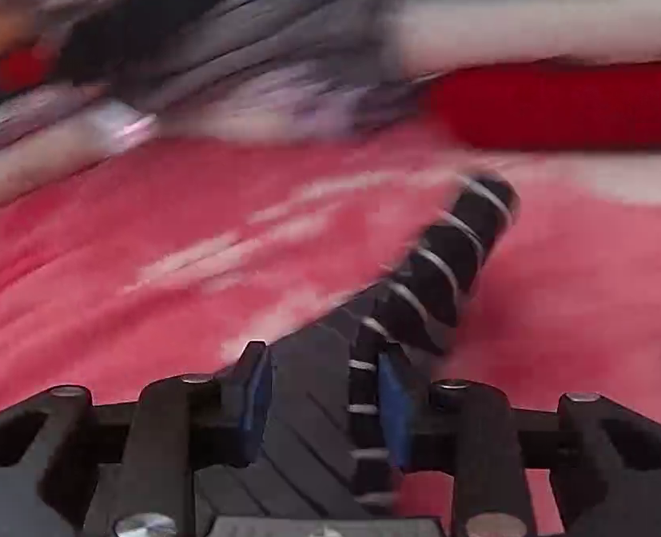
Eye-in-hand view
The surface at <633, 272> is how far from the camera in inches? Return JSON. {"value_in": 7.4}
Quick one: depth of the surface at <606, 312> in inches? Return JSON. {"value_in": 7.1}
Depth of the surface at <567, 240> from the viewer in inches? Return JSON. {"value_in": 8.3}
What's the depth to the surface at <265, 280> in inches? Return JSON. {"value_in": 9.4}
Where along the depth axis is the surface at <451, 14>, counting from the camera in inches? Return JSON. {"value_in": 10.5}
